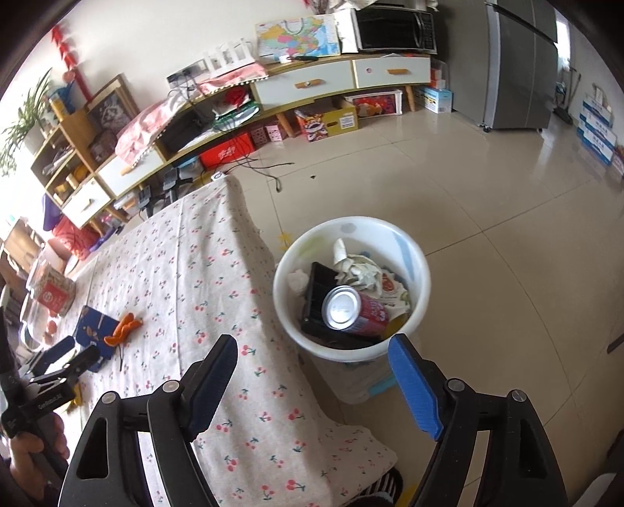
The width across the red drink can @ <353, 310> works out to 4.7 cm.
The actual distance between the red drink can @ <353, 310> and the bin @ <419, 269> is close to 9.2 cm.
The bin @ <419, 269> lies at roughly 26.1 cm from the camera.
